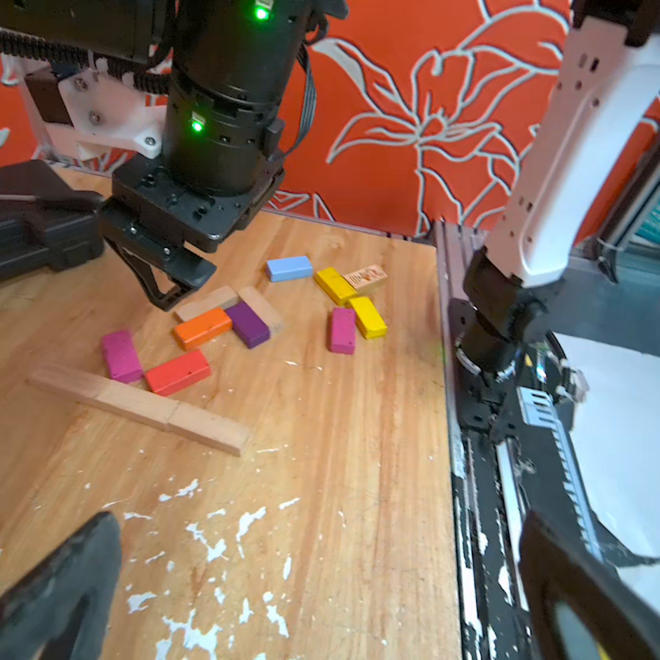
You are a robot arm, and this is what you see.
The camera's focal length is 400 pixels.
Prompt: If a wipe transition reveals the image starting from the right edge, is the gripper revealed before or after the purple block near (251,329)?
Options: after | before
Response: before

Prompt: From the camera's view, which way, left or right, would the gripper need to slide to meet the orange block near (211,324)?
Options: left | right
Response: left

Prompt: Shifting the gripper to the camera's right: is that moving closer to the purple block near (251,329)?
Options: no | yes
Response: no

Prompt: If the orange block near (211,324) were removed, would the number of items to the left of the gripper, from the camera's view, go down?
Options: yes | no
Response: yes

